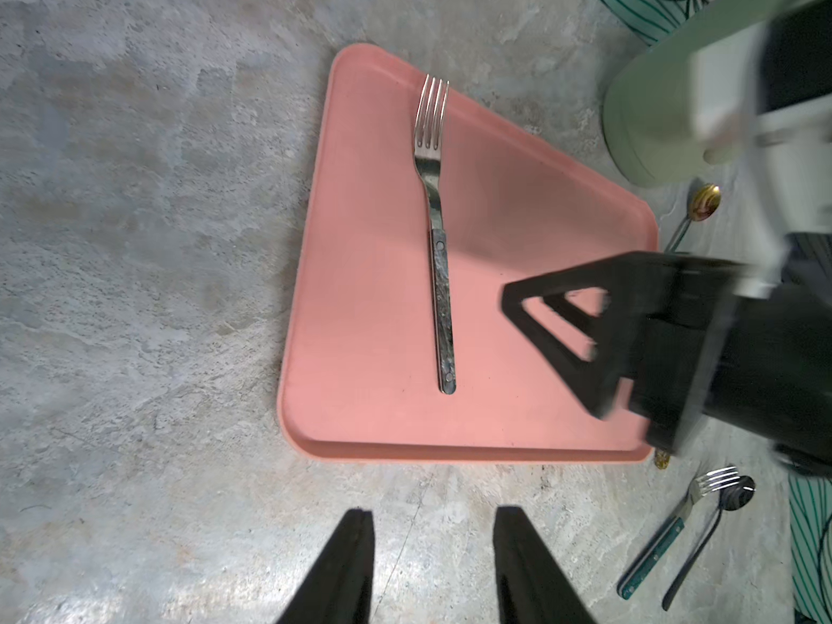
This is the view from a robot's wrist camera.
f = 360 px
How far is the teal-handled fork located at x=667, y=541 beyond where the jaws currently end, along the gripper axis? Approximately 17.6 centimetres
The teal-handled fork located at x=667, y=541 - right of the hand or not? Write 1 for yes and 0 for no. 1
